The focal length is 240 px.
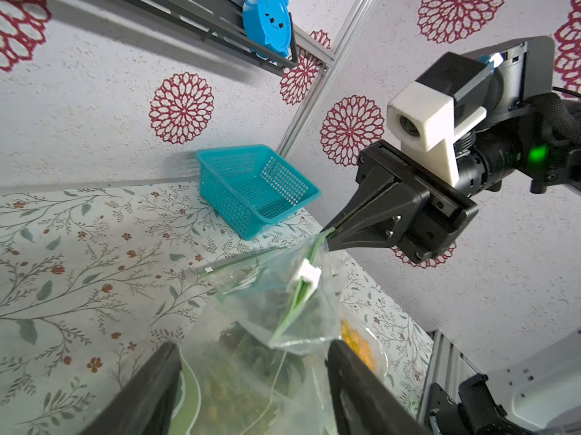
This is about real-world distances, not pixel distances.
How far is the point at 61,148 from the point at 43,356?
345 mm

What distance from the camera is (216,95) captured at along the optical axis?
0.577 metres

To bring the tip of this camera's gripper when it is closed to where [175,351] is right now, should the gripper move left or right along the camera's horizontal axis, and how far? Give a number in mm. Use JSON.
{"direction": "left", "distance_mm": 32}

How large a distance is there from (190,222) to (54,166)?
27.4cm

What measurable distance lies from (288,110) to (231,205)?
0.416 metres

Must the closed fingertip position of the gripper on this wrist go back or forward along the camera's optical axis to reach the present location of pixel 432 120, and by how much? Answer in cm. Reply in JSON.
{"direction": "forward", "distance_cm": 5.4}

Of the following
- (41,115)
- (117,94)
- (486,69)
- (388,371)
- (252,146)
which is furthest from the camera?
(252,146)

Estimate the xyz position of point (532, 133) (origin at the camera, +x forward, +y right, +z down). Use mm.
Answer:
(226, 195, -65)

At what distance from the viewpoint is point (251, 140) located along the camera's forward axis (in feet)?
2.530

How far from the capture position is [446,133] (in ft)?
0.528

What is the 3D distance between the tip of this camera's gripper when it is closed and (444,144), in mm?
162

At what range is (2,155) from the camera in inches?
13.75

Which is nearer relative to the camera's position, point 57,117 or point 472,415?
point 57,117

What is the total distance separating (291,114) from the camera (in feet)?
2.740

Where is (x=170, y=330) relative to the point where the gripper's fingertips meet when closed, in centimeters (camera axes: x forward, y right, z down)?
(26.6, -17.7, 11.6)

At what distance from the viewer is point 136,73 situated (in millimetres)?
421

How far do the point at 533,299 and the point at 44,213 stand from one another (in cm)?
105.8

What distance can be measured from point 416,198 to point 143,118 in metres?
0.533

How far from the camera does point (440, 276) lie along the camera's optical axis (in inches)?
29.98

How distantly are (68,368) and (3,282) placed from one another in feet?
0.490

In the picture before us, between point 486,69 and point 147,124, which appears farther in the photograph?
point 147,124

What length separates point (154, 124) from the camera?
50.9 centimetres

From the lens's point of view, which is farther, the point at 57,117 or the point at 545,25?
the point at 545,25

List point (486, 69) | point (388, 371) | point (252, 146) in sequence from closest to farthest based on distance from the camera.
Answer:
point (486, 69)
point (388, 371)
point (252, 146)

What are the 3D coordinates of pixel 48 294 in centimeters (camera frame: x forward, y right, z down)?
(30.2, -34.2, 10.3)

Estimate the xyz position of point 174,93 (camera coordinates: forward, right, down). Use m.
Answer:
(0.498, -0.253, -0.252)

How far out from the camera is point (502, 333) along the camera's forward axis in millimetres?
711
